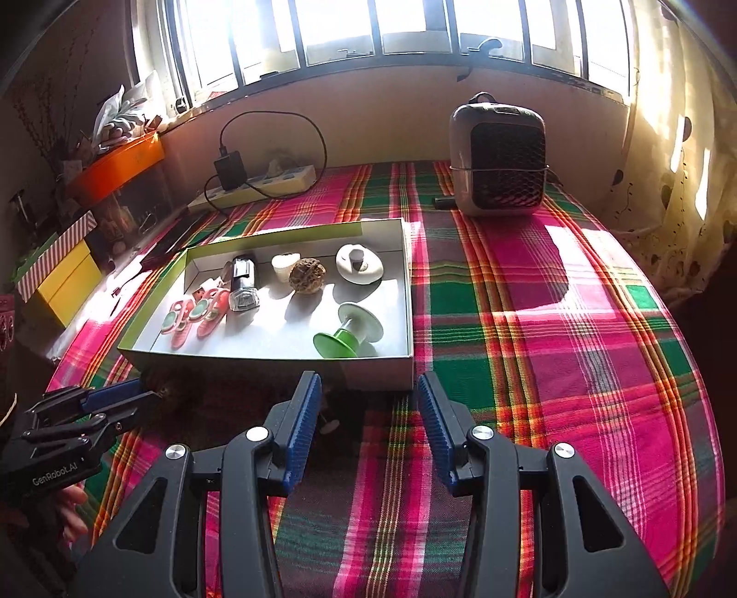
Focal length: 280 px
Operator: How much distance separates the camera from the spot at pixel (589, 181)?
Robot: ~0.42 m.
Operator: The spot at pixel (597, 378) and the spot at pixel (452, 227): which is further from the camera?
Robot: The spot at pixel (452, 227).
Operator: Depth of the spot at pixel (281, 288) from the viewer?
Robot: ~0.25 m.
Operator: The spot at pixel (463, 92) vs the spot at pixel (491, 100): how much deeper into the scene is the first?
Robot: ~0.13 m.
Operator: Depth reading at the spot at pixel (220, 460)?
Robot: ~0.07 m.
